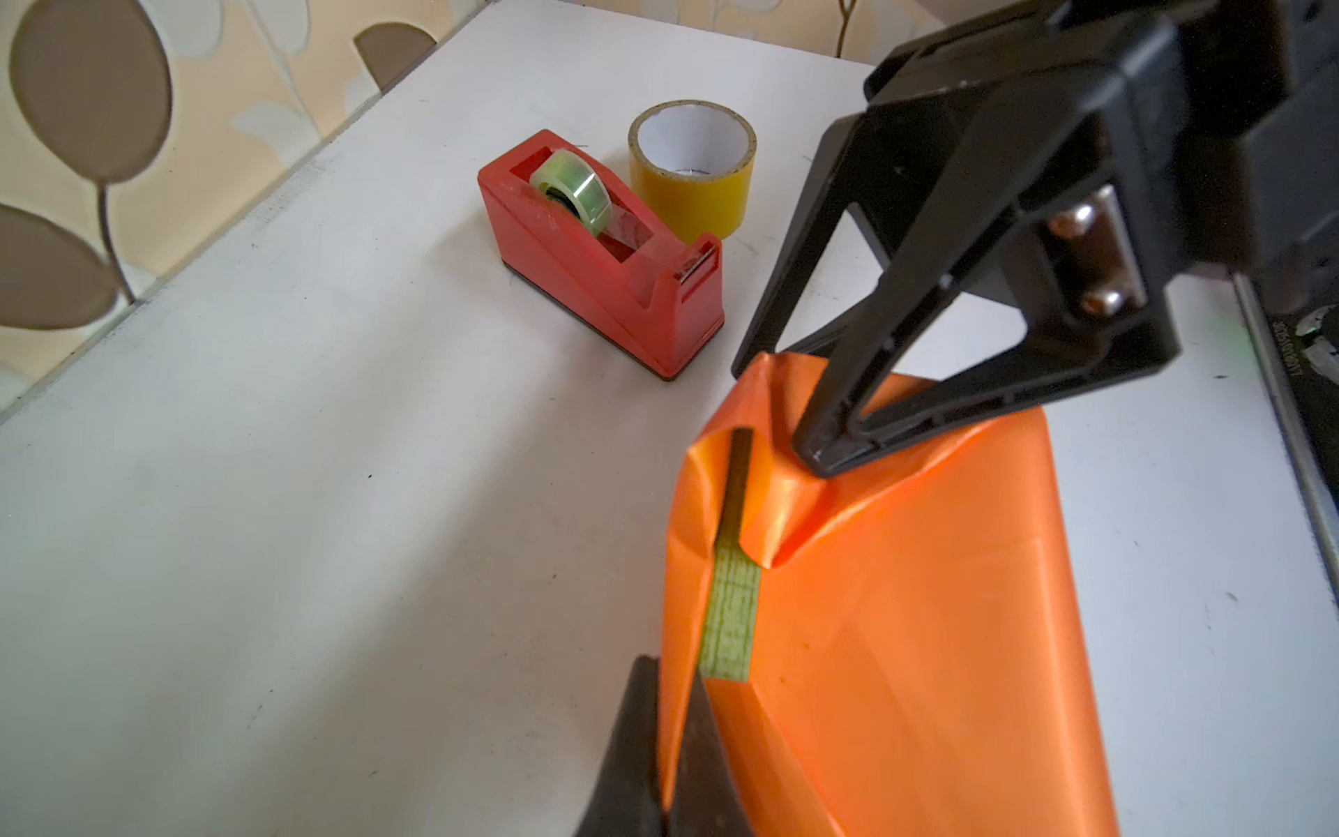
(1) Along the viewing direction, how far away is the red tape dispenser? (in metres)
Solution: Approximately 0.258 m
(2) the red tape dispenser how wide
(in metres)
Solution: Approximately 0.076 m
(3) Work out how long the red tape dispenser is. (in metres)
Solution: Approximately 0.163 m
